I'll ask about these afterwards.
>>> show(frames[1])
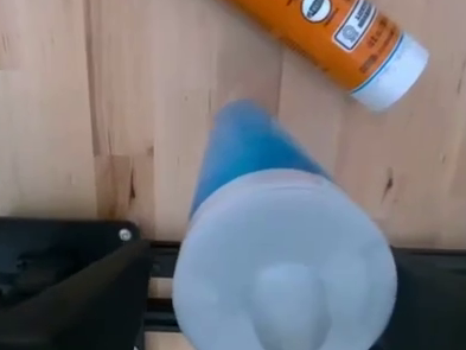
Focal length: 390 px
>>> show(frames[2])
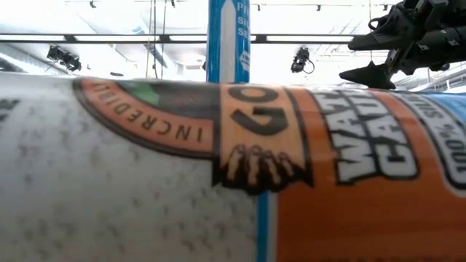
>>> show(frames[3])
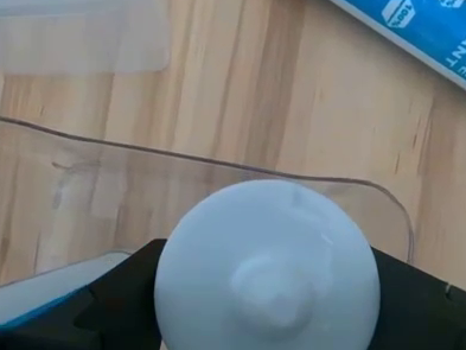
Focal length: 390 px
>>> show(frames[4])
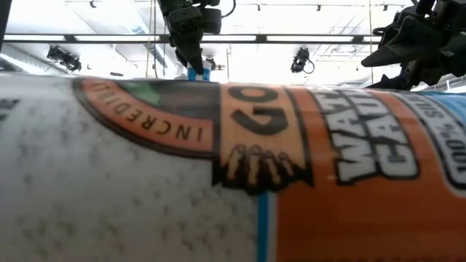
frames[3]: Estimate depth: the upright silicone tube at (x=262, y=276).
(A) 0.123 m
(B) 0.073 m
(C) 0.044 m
(B) 0.073 m

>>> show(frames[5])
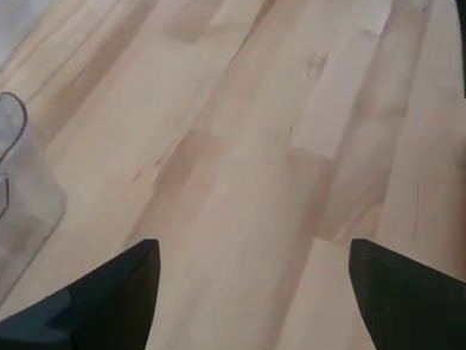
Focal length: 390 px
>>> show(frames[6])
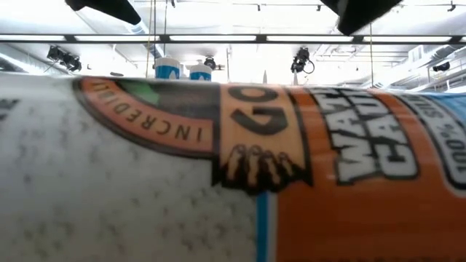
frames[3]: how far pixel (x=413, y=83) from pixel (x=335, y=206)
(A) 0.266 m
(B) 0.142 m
(A) 0.266 m

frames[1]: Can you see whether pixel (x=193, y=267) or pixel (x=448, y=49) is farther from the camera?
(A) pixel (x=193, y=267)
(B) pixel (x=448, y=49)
(B) pixel (x=448, y=49)

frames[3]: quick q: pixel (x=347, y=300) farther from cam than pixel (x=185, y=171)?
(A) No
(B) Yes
(A) No

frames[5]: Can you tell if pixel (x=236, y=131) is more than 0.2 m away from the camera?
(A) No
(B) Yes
(B) Yes

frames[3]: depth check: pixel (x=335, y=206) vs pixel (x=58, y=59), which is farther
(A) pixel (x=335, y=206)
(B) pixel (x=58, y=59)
(B) pixel (x=58, y=59)

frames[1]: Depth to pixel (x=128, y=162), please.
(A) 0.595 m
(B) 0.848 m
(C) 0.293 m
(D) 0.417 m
(C) 0.293 m

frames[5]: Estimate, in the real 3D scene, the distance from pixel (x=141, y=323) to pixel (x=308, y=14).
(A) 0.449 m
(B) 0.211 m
(A) 0.449 m

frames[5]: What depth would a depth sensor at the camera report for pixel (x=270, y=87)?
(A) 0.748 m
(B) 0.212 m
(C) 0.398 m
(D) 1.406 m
(C) 0.398 m

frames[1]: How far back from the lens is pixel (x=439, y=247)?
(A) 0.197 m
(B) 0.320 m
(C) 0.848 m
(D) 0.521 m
(B) 0.320 m

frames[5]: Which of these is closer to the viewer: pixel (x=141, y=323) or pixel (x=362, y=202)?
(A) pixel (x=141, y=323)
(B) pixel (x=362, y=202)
(A) pixel (x=141, y=323)

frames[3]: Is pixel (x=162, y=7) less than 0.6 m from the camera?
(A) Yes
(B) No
(A) Yes

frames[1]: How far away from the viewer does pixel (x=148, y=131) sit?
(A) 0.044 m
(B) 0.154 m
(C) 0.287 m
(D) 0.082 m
(C) 0.287 m

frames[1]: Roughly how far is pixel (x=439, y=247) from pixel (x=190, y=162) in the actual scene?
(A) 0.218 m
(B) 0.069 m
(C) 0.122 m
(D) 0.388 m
(A) 0.218 m

